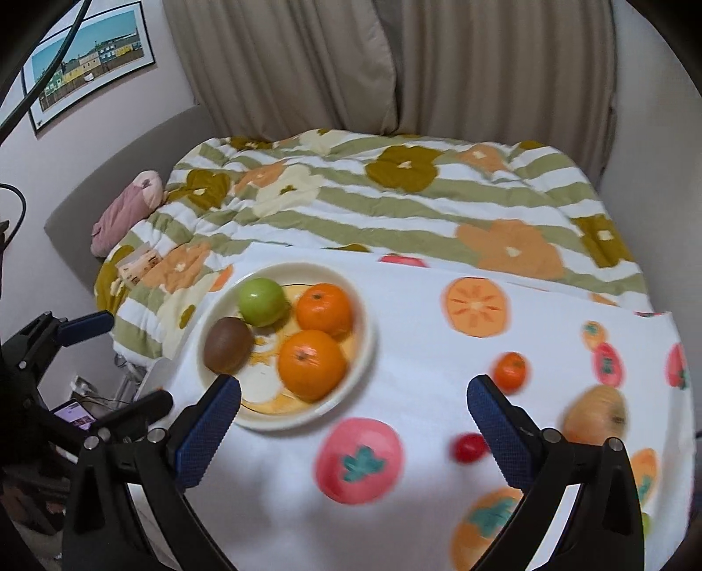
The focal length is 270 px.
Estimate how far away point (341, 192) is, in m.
0.767
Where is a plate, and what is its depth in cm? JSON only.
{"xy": [269, 407], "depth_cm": 23.9}
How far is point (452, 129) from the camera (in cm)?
97.9
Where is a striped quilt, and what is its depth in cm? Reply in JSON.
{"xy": [517, 211], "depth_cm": 60.3}
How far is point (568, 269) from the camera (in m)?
0.483
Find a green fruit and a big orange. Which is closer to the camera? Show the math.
Green fruit: pixel (262, 298), depth ≈ 26.9 cm
Big orange: pixel (310, 359), depth ≈ 21.3 cm
Comparison: 21.3 < 26.9
Closer: big orange
